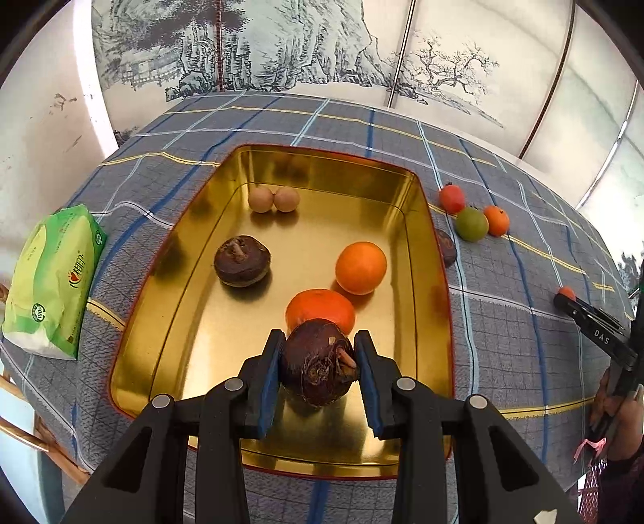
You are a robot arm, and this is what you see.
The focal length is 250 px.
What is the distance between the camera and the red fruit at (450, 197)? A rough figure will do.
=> Approximately 0.24 meters.
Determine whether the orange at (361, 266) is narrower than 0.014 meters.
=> No.
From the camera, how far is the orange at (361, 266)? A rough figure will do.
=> Approximately 0.16 meters.
